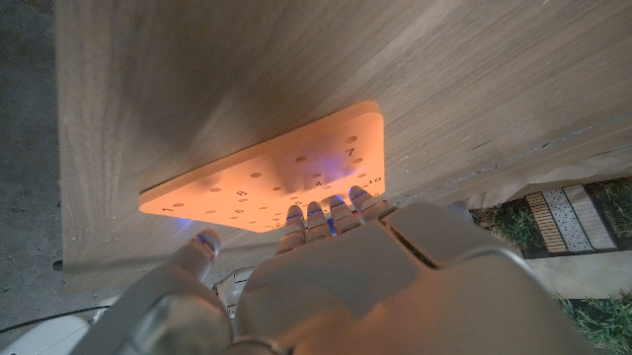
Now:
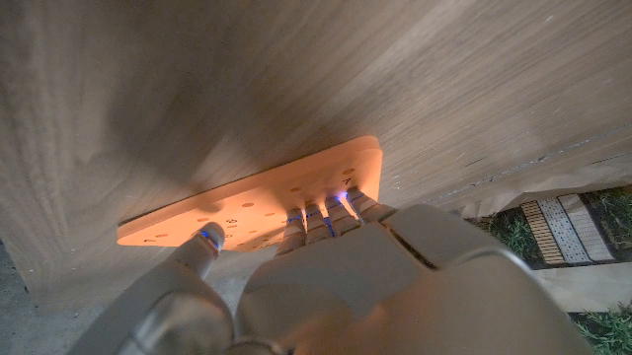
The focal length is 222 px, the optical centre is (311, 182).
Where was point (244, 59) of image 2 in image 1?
out of view
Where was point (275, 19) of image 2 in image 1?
out of view
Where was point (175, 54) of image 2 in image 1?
out of view
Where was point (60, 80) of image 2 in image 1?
out of view
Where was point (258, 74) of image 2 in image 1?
out of view
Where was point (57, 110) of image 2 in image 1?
out of view
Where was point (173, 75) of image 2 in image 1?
out of view
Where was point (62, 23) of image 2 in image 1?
out of view
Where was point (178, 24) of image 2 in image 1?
out of view
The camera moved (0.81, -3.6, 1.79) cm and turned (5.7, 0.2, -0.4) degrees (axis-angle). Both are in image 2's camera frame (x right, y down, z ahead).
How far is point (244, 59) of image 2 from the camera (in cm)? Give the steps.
Match in image 1: out of view, so can't triangulate
Estimated depth ≈ 5.2 cm
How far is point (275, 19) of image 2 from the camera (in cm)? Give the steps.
Match in image 1: out of view, so can't triangulate
Estimated depth ≈ 4.6 cm
